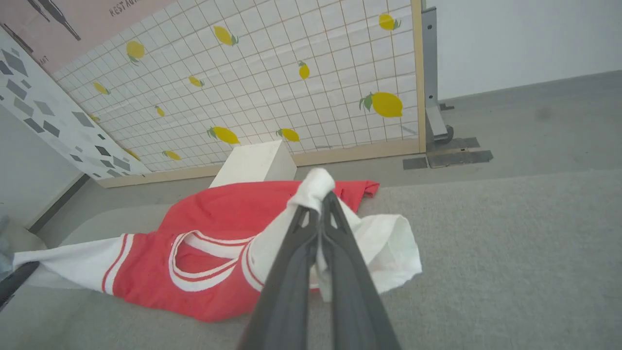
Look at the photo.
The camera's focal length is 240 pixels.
[request] Need depth of the garment at (218, 214) from the camera. I need it in millimeters.
[reply] 333 millimeters
[request] Need depth of the lemon-patterned tiled panel at (301, 97) from the camera. I need it in millimeters.
[reply] 730 millimeters
[request] Need depth of the point at (544, 112) from the camera. I need it in millimeters.
[reply] 717 millimeters
[request] Need depth of the flat white block at (255, 163) from the camera. I need it in millimeters.
[reply] 818 millimeters
[request] Need depth of the point at (183, 189) from the camera. I need it in millimeters.
[reply] 1118 millimeters
